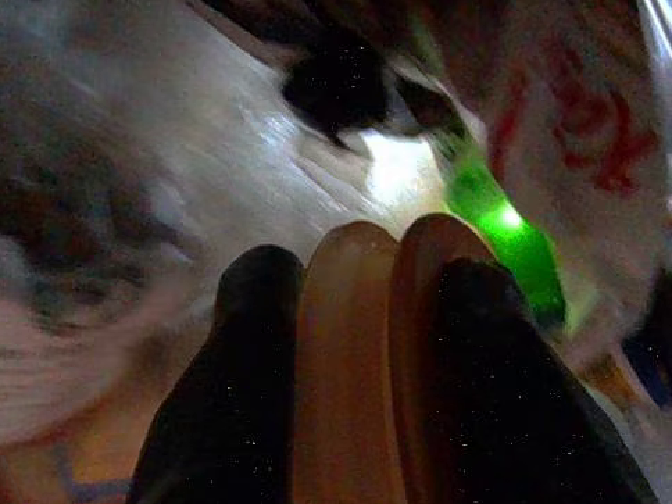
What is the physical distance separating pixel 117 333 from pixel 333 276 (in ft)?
0.348

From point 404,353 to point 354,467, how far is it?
17 millimetres

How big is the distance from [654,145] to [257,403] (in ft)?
0.908

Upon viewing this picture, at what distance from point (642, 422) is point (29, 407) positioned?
456mm

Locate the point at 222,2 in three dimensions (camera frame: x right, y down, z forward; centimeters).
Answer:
(-4.5, -9.9, 22.1)

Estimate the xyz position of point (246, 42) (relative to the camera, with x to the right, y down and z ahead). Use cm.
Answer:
(-3.8, -8.8, 23.5)

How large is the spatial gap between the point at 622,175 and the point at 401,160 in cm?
13.3

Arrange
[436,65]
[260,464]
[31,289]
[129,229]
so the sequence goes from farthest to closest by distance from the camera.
[436,65]
[129,229]
[31,289]
[260,464]

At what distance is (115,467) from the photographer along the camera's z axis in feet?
0.828

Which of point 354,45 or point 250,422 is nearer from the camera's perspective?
point 250,422

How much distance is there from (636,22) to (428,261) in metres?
0.251

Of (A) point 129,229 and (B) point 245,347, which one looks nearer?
(B) point 245,347

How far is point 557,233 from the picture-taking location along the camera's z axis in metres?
0.262

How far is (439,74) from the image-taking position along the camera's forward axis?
0.782 feet

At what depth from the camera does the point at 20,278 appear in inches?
5.47

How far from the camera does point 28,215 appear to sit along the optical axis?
0.160 m

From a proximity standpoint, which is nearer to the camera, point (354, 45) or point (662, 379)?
point (354, 45)

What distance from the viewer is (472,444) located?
6.6 cm

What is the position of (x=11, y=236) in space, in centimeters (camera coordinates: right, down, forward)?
(-8.6, -0.4, 14.7)

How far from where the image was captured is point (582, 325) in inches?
11.27

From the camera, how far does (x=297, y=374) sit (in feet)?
0.272

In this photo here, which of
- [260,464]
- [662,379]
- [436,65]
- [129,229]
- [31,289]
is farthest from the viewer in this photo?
[662,379]

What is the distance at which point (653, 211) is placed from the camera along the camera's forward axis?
27.7cm
